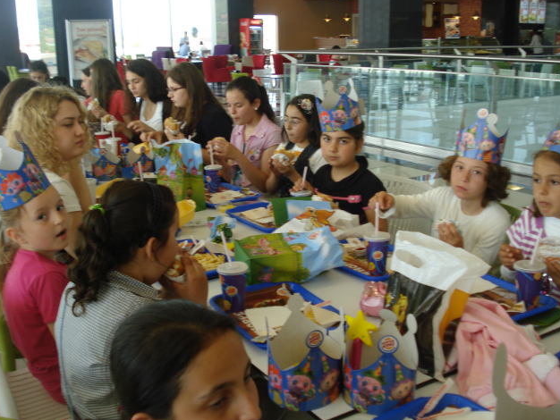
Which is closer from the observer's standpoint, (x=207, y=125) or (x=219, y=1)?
(x=207, y=125)

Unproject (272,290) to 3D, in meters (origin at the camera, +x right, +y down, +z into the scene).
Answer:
(-0.02, 0.25, 1.57)

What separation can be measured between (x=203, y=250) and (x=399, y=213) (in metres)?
0.90

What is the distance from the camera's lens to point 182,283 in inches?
53.8

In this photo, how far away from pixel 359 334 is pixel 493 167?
3.99 ft

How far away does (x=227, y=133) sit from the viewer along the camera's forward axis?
347 centimetres

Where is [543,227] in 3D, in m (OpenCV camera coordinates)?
(0.94, 0.06, 1.78)

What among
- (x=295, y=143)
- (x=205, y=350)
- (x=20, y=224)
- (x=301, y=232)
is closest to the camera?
(x=205, y=350)

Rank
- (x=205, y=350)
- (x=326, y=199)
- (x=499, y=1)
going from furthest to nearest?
(x=499, y=1) → (x=326, y=199) → (x=205, y=350)

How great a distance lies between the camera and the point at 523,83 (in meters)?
4.10

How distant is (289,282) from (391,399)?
25.8 inches

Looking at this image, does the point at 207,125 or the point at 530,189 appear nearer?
the point at 207,125

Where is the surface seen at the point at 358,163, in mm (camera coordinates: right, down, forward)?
(402, -241, 2567)

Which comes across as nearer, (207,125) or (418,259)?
(418,259)

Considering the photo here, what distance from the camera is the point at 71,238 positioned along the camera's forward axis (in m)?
1.70

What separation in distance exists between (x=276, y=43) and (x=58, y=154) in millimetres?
17378

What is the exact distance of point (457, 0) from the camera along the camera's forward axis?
17944 mm

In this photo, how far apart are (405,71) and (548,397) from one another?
446 cm

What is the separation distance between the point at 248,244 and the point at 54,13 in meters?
9.83

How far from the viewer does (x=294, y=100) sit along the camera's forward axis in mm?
3005

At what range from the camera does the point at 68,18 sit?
979 cm

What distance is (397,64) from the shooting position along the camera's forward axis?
6.46 m

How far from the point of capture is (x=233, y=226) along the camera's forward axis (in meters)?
2.10
